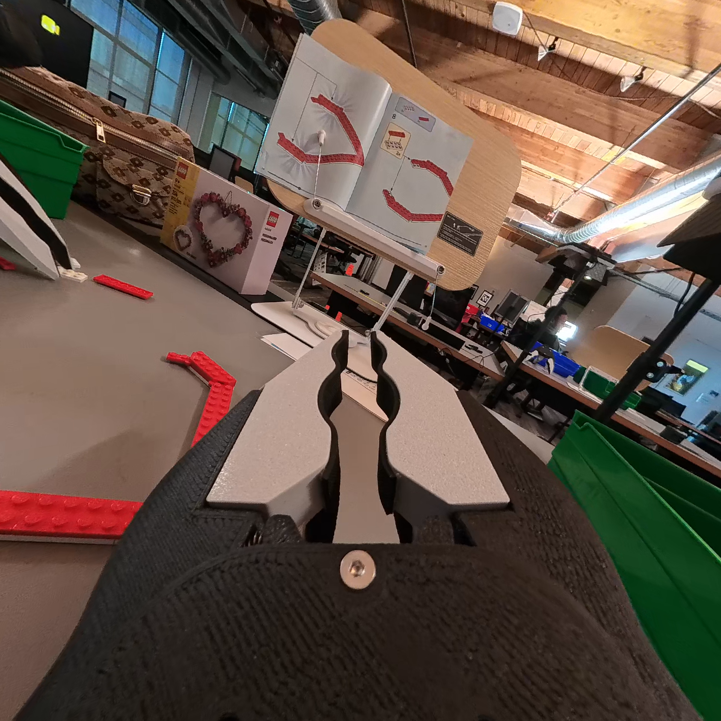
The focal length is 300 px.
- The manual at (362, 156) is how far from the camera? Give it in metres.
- 0.391 m
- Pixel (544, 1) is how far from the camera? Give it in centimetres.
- 238.6 cm
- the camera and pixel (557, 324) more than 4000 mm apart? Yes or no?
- No
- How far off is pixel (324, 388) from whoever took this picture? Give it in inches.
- 3.9 in
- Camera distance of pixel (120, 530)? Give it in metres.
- 0.126 m
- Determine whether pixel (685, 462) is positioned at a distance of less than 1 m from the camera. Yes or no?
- No
